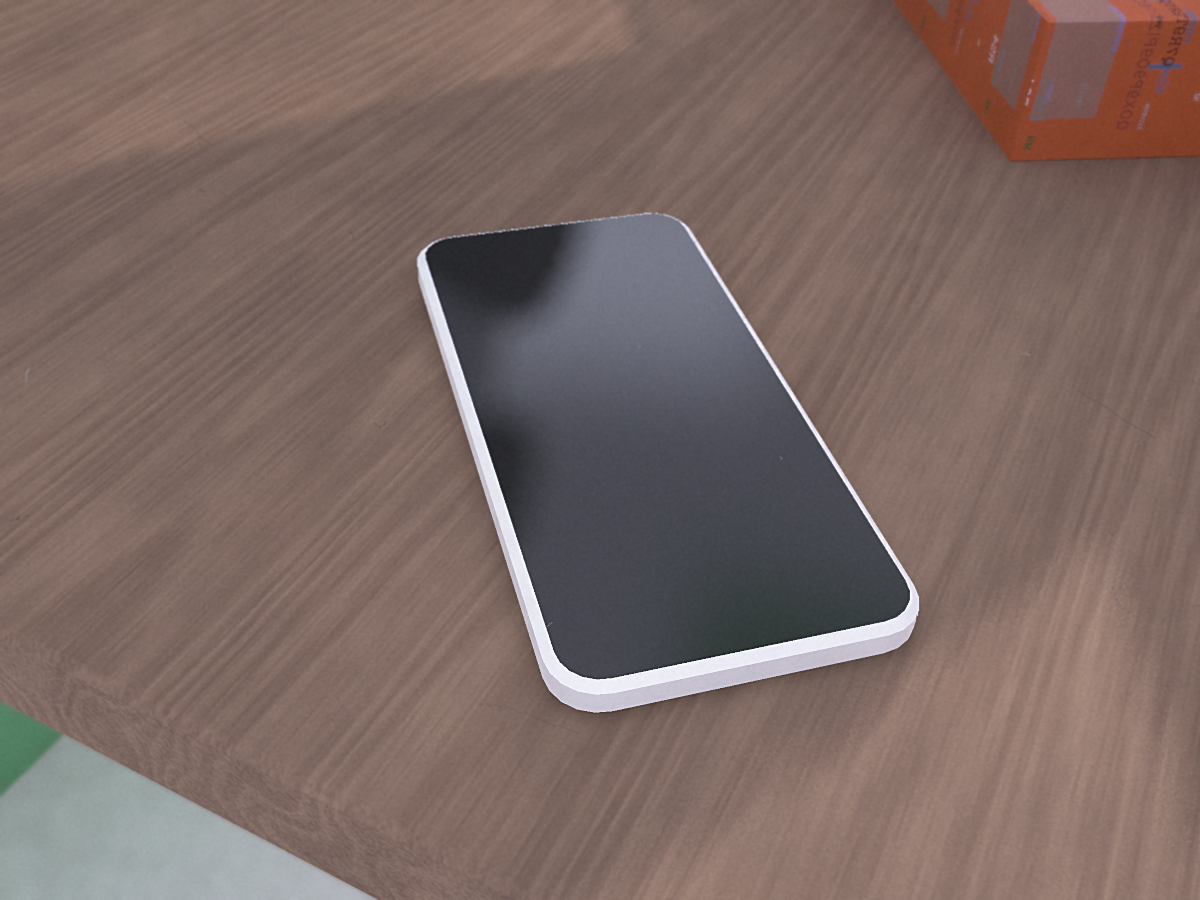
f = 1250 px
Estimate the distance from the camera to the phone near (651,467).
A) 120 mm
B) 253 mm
B
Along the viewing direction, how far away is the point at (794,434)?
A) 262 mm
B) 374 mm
A
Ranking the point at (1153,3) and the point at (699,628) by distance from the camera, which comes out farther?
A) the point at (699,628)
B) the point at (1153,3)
B
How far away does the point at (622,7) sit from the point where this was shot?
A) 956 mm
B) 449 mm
B
